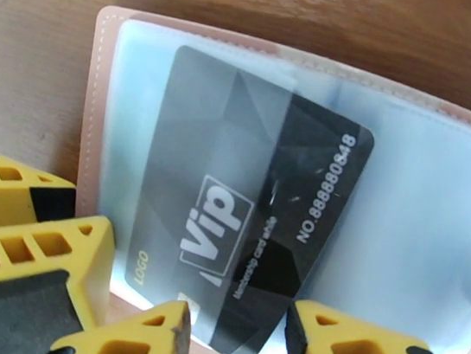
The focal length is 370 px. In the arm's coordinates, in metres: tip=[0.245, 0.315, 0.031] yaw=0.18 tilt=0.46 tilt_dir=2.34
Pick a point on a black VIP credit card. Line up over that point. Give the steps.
Black VIP credit card: at (253, 169)
Spot straight below the gripper: (265, 294)
Gap right in the picture ≈ -0.002 m
Gap up in the picture ≈ 0.037 m
Picture right, in the arm's axes = (cos(yaw), sin(yaw)) = (cos(0.18), sin(0.18)) = (0.984, 0.179)
Picture up, in the arm's axes = (-sin(yaw), cos(yaw)) = (-0.179, 0.984)
Move = gap right × picture right + gap up × picture up = -0.002 × (0.984, 0.179) + 0.037 × (-0.179, 0.984) = (-0.009, 0.036) m
Goal = tip + move = (0.245, 0.315) + (-0.009, 0.036) = (0.236, 0.351) m
Length of the move = √((-0.009)² + 0.036²) = 0.037 m
Already lined up (within 0.02 m)? 0.037 ≥ 0.02, so no
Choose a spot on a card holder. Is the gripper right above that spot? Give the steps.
Card holder: at (446, 169)
Spot straight below the gripper: (265, 294)
Gap right in the picture ≈ 0.047 m
Gap up in the picture ≈ 0.037 m
Picture right, in the arm's axes = (cos(yaw), sin(yaw)) = (cos(0.18), sin(0.18)) = (0.984, 0.179)
Picture up, in the arm's axes = (-sin(yaw), cos(yaw)) = (-0.179, 0.984)
Move = gap right × picture right + gap up × picture up = 0.047 × (0.984, 0.179) + 0.037 × (-0.179, 0.984) = (0.040, 0.045) m
Goal = tip + move = (0.245, 0.315) + (0.040, 0.045) = (0.285, 0.360) m
Length of the move = √(0.040² + 0.045²) = 0.060 m
Lined up (within 0.02 m)? 0.060 ≥ 0.02, so no
